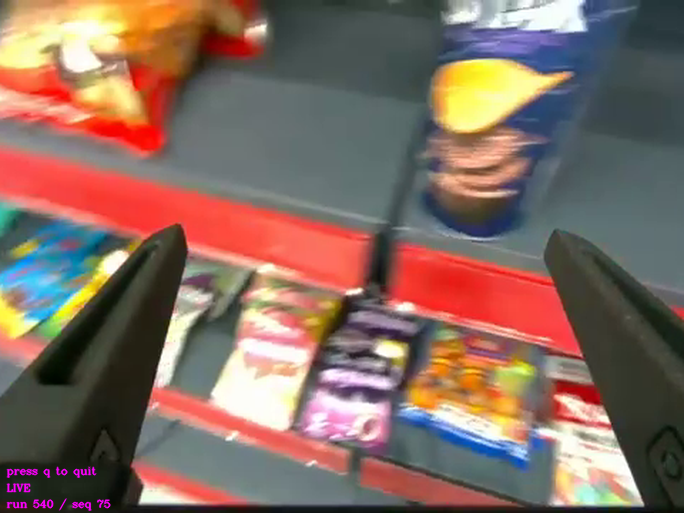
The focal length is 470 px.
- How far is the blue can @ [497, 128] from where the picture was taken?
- 0.218 meters
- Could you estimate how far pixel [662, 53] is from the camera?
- 0.421 meters
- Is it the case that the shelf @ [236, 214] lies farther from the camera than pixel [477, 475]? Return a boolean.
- false
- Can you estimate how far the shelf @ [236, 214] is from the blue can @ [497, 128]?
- 0.169 meters
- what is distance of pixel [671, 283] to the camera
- 0.250 meters
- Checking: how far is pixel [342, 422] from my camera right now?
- 0.606 meters
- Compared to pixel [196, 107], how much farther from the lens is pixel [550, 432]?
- 0.221 meters
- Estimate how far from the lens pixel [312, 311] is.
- 0.670 meters
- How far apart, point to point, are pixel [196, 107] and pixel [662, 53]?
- 0.410 meters
